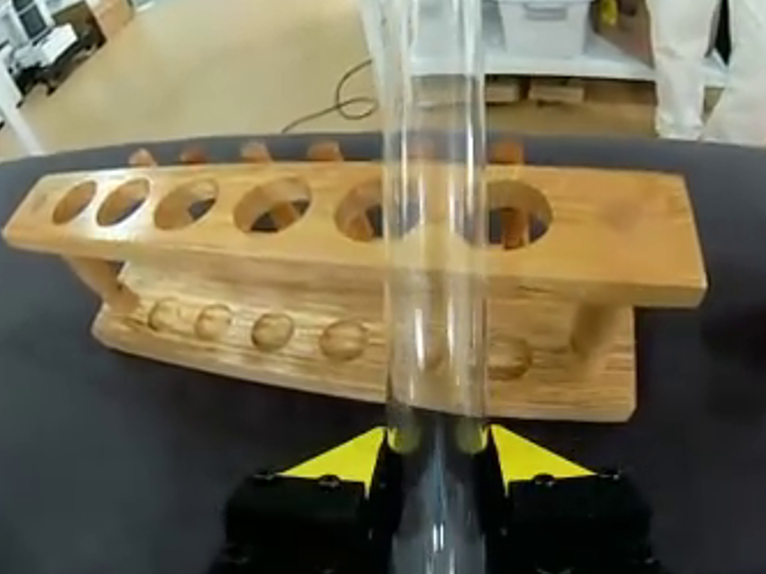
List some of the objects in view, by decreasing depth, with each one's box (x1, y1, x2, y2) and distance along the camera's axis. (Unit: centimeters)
- cardboard box: [528, 76, 586, 104]; 145.3 cm
- wooden test tube rack: [2, 143, 706, 422]; 11.3 cm

